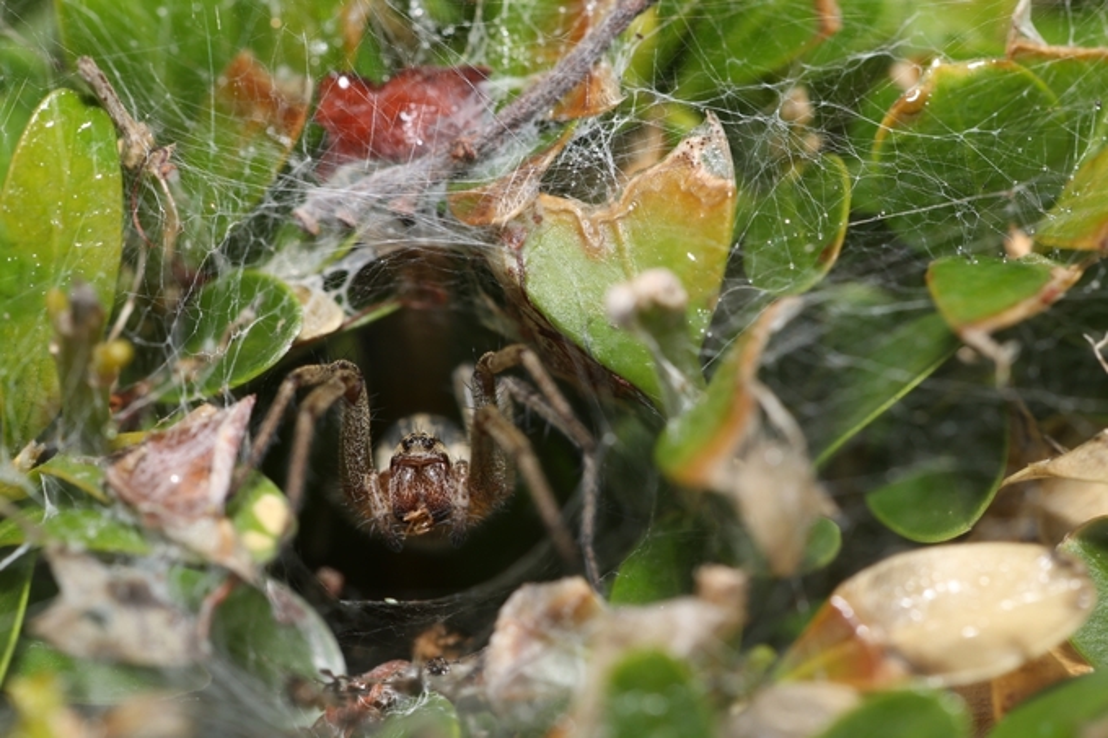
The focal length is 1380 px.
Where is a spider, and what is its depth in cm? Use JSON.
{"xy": [429, 458], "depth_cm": 7.6}
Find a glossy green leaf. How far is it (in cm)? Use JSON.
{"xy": [636, 245], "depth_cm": 6.3}
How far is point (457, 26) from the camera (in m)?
0.074
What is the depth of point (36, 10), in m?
0.069
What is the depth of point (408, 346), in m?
0.079
